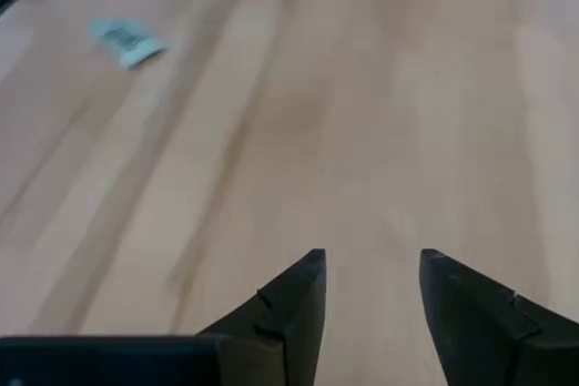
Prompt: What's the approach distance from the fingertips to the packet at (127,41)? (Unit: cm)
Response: 20.5

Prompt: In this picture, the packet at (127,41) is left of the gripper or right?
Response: left

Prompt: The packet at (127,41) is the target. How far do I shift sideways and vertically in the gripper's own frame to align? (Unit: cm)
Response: left by 17.3; up by 7.5

